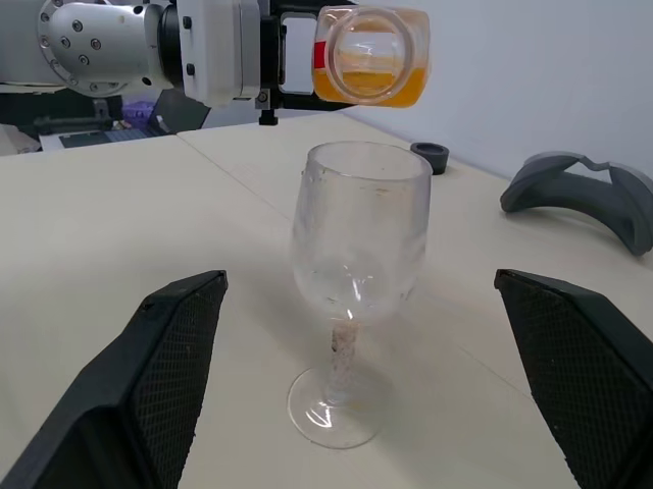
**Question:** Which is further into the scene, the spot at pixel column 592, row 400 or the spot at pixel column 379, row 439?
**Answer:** the spot at pixel column 379, row 439

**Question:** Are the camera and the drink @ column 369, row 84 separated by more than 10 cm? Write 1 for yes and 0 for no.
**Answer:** 1

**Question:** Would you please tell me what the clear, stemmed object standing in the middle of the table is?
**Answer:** A wine glass

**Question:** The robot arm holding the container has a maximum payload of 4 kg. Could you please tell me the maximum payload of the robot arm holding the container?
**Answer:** 4 kg

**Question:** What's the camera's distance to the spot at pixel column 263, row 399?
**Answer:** 27.0 cm

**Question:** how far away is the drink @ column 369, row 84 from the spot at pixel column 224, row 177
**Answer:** 42.6 cm

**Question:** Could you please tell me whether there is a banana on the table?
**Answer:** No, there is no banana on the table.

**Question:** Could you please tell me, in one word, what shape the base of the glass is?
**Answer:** Round

